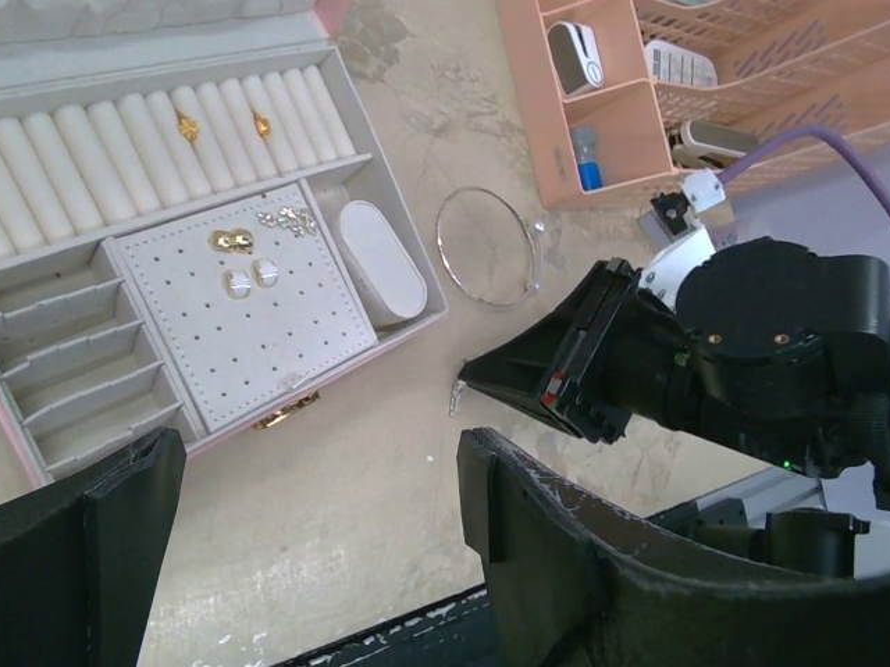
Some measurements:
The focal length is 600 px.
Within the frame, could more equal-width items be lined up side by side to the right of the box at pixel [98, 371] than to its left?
yes
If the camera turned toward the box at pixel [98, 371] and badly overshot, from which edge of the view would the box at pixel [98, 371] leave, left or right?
right
